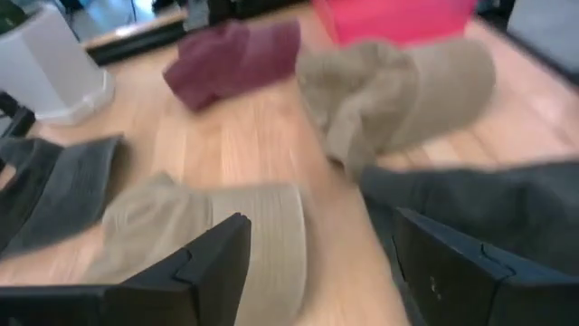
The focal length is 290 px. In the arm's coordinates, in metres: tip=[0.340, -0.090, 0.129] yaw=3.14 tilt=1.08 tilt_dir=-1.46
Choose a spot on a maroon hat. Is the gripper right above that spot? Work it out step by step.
Maroon hat: at (236, 57)
Where the gripper would land: (346, 316)
Error right in the image ≈ -0.112 m
Error up in the image ≈ 0.331 m
Image right, in the arm's axes = (cos(yaw), sin(yaw)) = (cos(3.14), sin(3.14)) = (-1.000, 0.002)
Image up, in the arm's axes = (-sin(yaw), cos(yaw)) = (-0.002, -1.000)
Move = error right × image right + error up × image up = -0.112 × (-1.000, 0.002) + 0.331 × (-0.002, -1.000) = (0.111, -0.331) m
New position = tip + move = (0.340, -0.090) + (0.111, -0.331) = (0.451, -0.421) m
Length of the move = √(0.111² + (-0.331)²) = 0.349 m
Lined up (within 0.02 m)? 0.349 ≥ 0.02, so no
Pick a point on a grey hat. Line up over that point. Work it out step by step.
Grey hat: at (52, 193)
Where the gripper would land: (346, 316)
Error right in the image ≈ -0.314 m
Error up in the image ≈ 0.137 m
Image right, in the arm's axes = (cos(yaw), sin(yaw)) = (cos(3.14), sin(3.14)) = (-1.000, 0.002)
Image up, in the arm's axes = (-sin(yaw), cos(yaw)) = (-0.002, -1.000)
Move = error right × image right + error up × image up = -0.314 × (-1.000, 0.002) + 0.137 × (-0.002, -1.000) = (0.314, -0.138) m
New position = tip + move = (0.340, -0.090) + (0.314, -0.138) = (0.654, -0.228) m
Length of the move = √(0.314² + (-0.138)²) = 0.343 m
Lined up before moving (within 0.02 m)? 0.343 ≥ 0.02, so no
